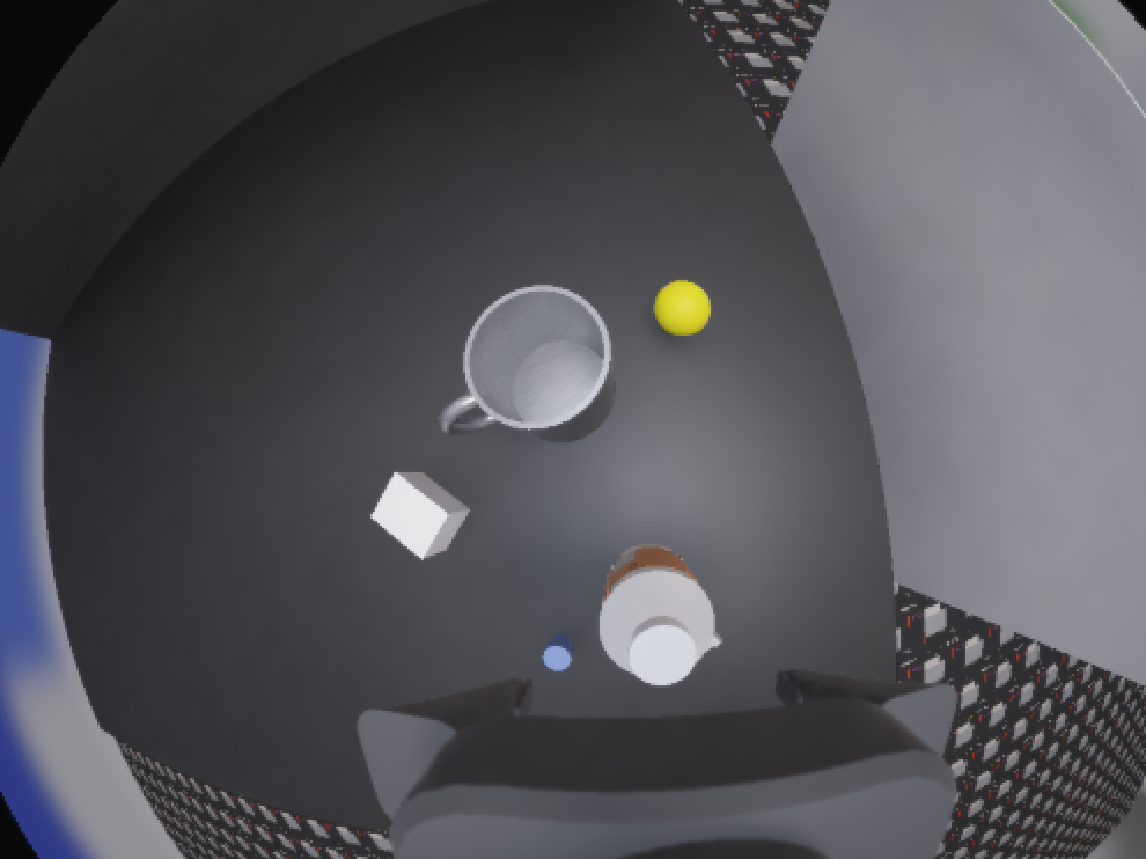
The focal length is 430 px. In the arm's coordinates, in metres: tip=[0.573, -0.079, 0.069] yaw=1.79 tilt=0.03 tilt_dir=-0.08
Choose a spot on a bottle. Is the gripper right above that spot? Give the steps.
Bottle: at (654, 605)
Spot straight below the gripper: (650, 644)
Gap right in the picture ≈ 0.003 m
Gap up in the picture ≈ 0.012 m
Picture right, in the arm's axes = (cos(yaw), sin(yaw)) = (cos(1.79), sin(1.79)) = (-0.217, 0.976)
Picture up, in the arm's axes = (-sin(yaw), cos(yaw)) = (-0.976, -0.217)
Move = gap right * picture right + gap up * picture up = 0.003 * (-0.217, 0.976) + 0.012 * (-0.976, -0.217) = (-0.012, 0.000) m
Target = tip + move = (0.573, -0.079) + (-0.012, 0.000) = (0.561, -0.079) m
Distance to move = sqrt((-0.012)^2 + 0.000^2) = 0.012 m
Lined up (within 0.02 m)? 0.012 < 0.02, so yes
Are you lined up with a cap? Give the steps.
Cap: at (559, 651)
Spot straight below the gripper: (650, 644)
Gap right in the picture ≈ -0.059 m
Gap up in the picture ≈ -0.048 m
Picture right, in the arm's axes = (cos(yaw), sin(yaw)) = (cos(1.79), sin(1.79)) = (-0.217, 0.976)
Picture up, in the arm's axes = (-sin(yaw), cos(yaw)) = (-0.976, -0.217)
Move = gap right * picture right + gap up * picture up = -0.059 * (-0.217, 0.976) + (-0.048) * (-0.976, -0.217) = (0.060, -0.047) m
Target = tip + move = (0.573, -0.079) + (0.060, -0.047) = (0.633, -0.126) m
Distance to move = sqrt(0.060^2 + (-0.047)^2) = 0.076 m
Lined up (within 0.02 m)? 0.076 >= 0.02, so no
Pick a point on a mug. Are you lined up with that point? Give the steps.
Mug: at (535, 366)
Spot straight below the gripper: (650, 644)
Gap right in the picture ≈ -0.074 m
Gap up in the picture ≈ 0.156 m
Picture right, in the arm's axes = (cos(yaw), sin(yaw)) = (cos(1.79), sin(1.79)) = (-0.217, 0.976)
Picture up, in the arm's axes = (-sin(yaw), cos(yaw)) = (-0.976, -0.217)
Move = gap right * picture right + gap up * picture up = -0.074 * (-0.217, 0.976) + 0.156 * (-0.976, -0.217) = (-0.136, -0.106) m
Target = tip + move = (0.573, -0.079) + (-0.136, -0.106) = (0.437, -0.185) m
Distance to move = sqrt((-0.136)^2 + (-0.106)^2) = 0.172 m
Lined up (within 0.02 m)? 0.172 >= 0.02, so no
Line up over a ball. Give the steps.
Ball: at (681, 309)
Spot straight below the gripper: (650, 644)
Gap right in the picture ≈ 0.031 m
Gap up in the picture ≈ 0.184 m
Picture right, in the arm's axes = (cos(yaw), sin(yaw)) = (cos(1.79), sin(1.79)) = (-0.217, 0.976)
Picture up, in the arm's axes = (-sin(yaw), cos(yaw)) = (-0.976, -0.217)
Move = gap right * picture right + gap up * picture up = 0.031 * (-0.217, 0.976) + 0.184 * (-0.976, -0.217) = (-0.186, -0.010) m
Target = tip + move = (0.573, -0.079) + (-0.186, -0.010) = (0.387, -0.089) m
Distance to move = sqrt((-0.186)^2 + (-0.010)^2) = 0.186 m
Lined up before moving (within 0.02 m)? 0.186 >= 0.02, so no
